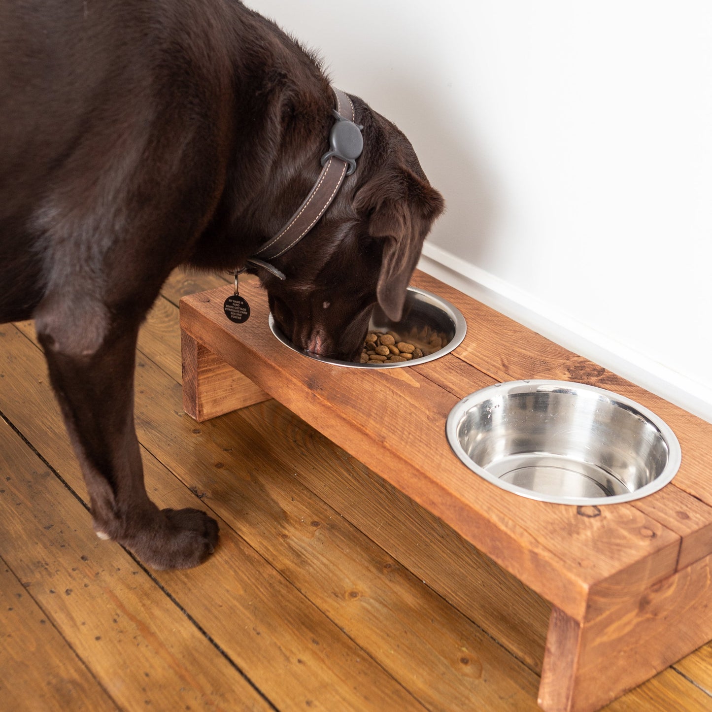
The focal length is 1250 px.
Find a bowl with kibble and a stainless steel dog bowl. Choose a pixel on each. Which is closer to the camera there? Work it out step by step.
Bowl with kibble: pixel (403, 335), depth ≈ 132.6 cm
Stainless steel dog bowl: pixel (563, 442), depth ≈ 115.4 cm
Comparison: 115.4 < 132.6
Answer: stainless steel dog bowl
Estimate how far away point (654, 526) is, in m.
0.967
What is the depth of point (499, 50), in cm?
127.0
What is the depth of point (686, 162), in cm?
114.4
